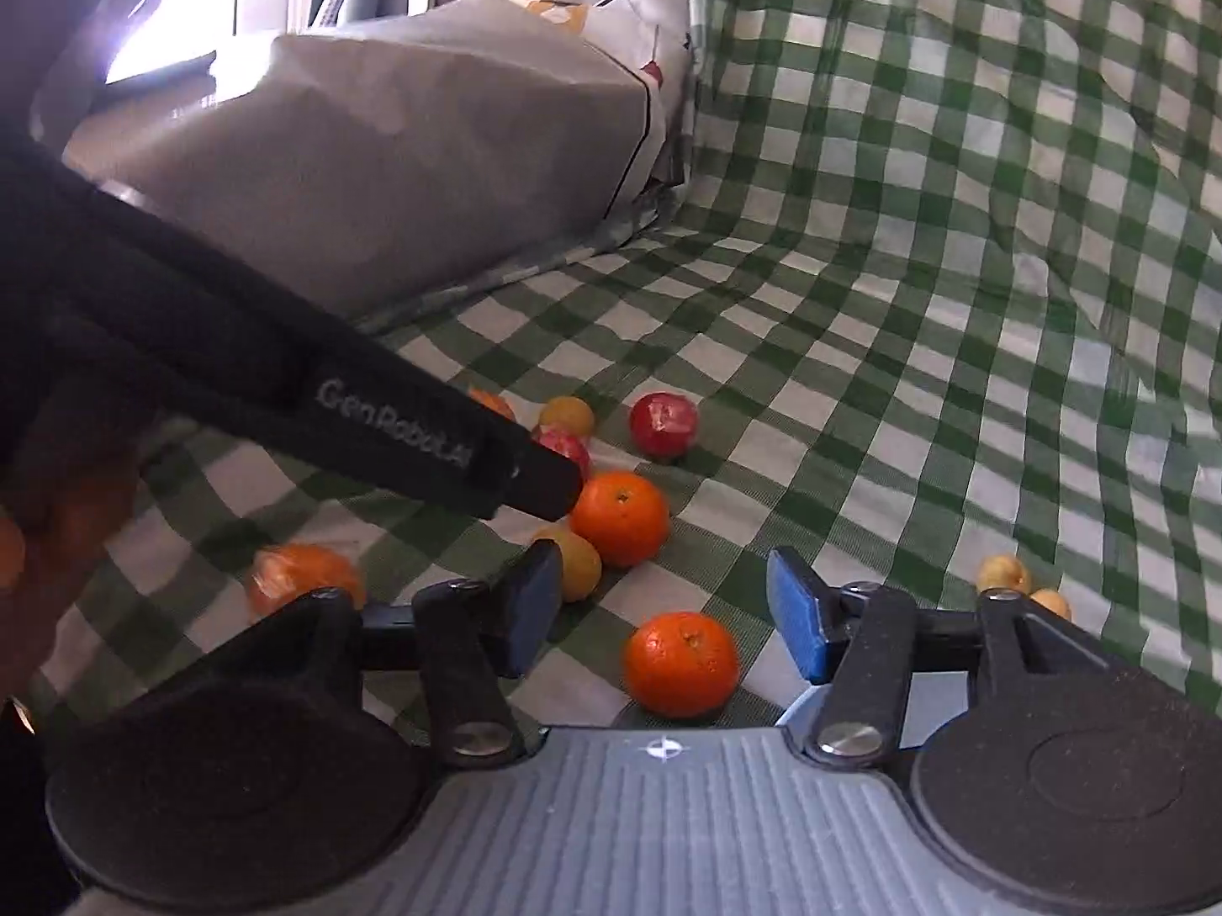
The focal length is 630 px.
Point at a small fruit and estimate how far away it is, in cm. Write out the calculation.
Position in the image: (665, 420)
Endpoints: (630, 425), (697, 425)
Apparent size = 697 - 630 = 67 px
Physical size ~ 3.2 cm
Depth = focal length * physical size / apparent size = 630 * 3.2 / 67 = 30.1 cm
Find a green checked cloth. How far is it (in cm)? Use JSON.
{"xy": [992, 272], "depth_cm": 44.6}
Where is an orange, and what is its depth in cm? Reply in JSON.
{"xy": [679, 667], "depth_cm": 18.9}
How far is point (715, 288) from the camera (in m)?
0.45
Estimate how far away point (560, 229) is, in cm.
44.9
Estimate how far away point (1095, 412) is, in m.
0.39
